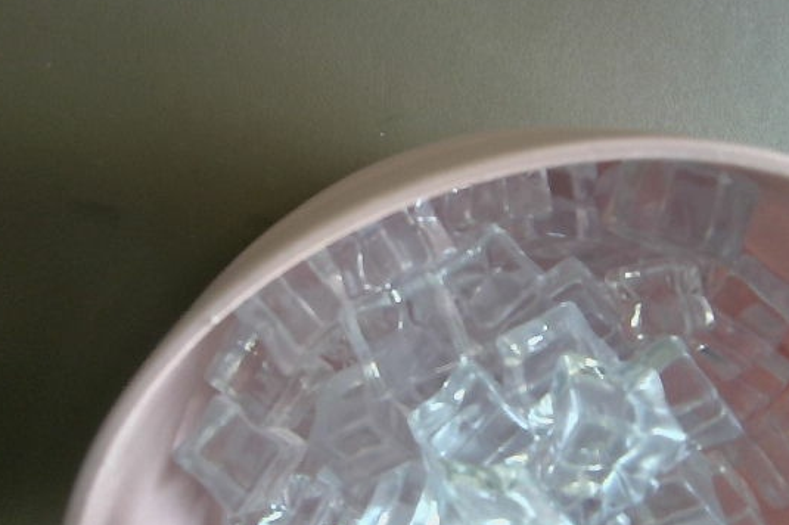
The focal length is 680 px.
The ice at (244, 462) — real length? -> Approx. 2.7 cm
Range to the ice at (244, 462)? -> Approx. 17.4 cm
